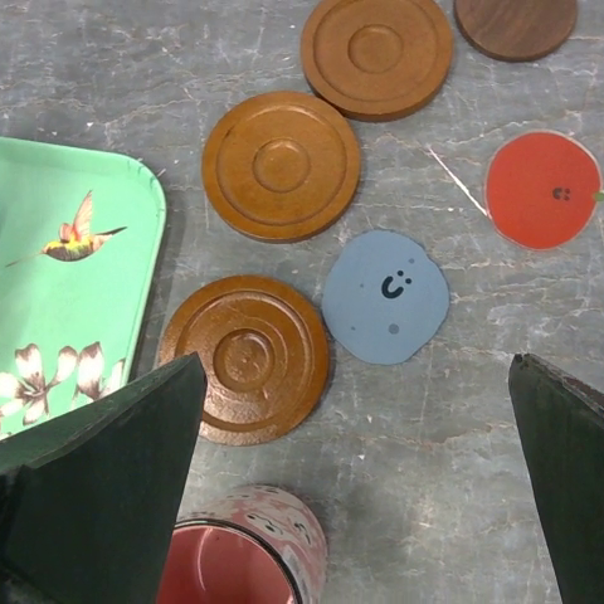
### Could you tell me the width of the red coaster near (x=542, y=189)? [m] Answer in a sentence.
Side to side, the width of the red coaster near (x=542, y=189) is about 0.08 m.

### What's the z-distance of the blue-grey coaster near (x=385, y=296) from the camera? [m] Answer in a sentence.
Looking through the camera, the blue-grey coaster near (x=385, y=296) is about 0.36 m away.

